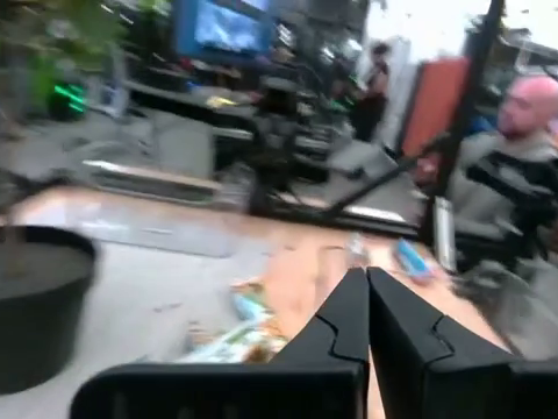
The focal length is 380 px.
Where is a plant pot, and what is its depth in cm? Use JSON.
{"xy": [15, 313], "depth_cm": 25.6}
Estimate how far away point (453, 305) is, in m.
0.578
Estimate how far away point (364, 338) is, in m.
0.066
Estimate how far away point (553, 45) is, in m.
3.611
